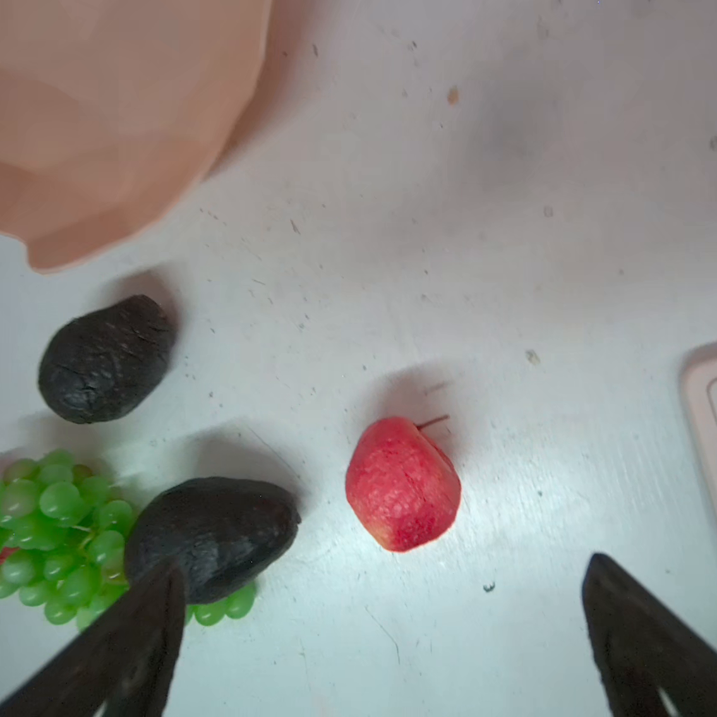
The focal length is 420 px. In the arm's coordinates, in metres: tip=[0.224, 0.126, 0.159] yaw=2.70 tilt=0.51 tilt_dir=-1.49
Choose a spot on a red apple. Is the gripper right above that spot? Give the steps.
Red apple: at (403, 484)
Going straight down, the gripper lands at: (438, 439)
Error right in the image ≈ -0.014 m
Error up in the image ≈ -0.015 m
Image right, in the arm's axes = (cos(yaw), sin(yaw)) = (cos(2.70), sin(2.70)) = (-0.904, 0.427)
Image up, in the arm's axes = (-sin(yaw), cos(yaw)) = (-0.427, -0.904)
Move = error right · image right + error up · image up = -0.014 · (-0.904, 0.427) + (-0.015) · (-0.427, -0.904) = (0.019, 0.008) m
Goal = tip + move = (0.224, 0.126) + (0.019, 0.008) = (0.243, 0.134) m
Length of the move = √(0.019² + 0.008²) = 0.021 m
Lined up (within 0.02 m)? 0.021 ≥ 0.02, so no
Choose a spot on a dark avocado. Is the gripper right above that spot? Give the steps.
Dark avocado: at (104, 360)
Going straight down, the gripper lands at: (438, 439)
Error right in the image ≈ -0.180 m
Error up in the image ≈ 0.033 m
Image right, in the arm's axes = (cos(yaw), sin(yaw)) = (cos(2.70), sin(2.70)) = (-0.904, 0.427)
Image up, in the arm's axes = (-sin(yaw), cos(yaw)) = (-0.427, -0.904)
Move = error right · image right + error up · image up = -0.180 · (-0.904, 0.427) + 0.033 · (-0.427, -0.904) = (0.149, -0.107) m
Goal = tip + move = (0.224, 0.126) + (0.149, -0.107) = (0.373, 0.019) m
Length of the move = √(0.149² + (-0.107)²) = 0.183 m
Lined up (within 0.02 m)? 0.183 ≥ 0.02, so no
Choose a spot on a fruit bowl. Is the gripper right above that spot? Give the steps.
Fruit bowl: at (75, 73)
Going straight down, the gripper lands at: (438, 439)
Error right in the image ≈ -0.235 m
Error up in the image ≈ 0.202 m
Image right, in the arm's axes = (cos(yaw), sin(yaw)) = (cos(2.70), sin(2.70)) = (-0.904, 0.427)
Image up, in the arm's axes = (-sin(yaw), cos(yaw)) = (-0.427, -0.904)
Move = error right · image right + error up · image up = -0.235 · (-0.904, 0.427) + 0.202 · (-0.427, -0.904) = (0.126, -0.283) m
Goal = tip + move = (0.224, 0.126) + (0.126, -0.283) = (0.350, -0.157) m
Length of the move = √(0.126² + (-0.283)²) = 0.310 m
Lined up (within 0.02 m)? 0.310 ≥ 0.02, so no
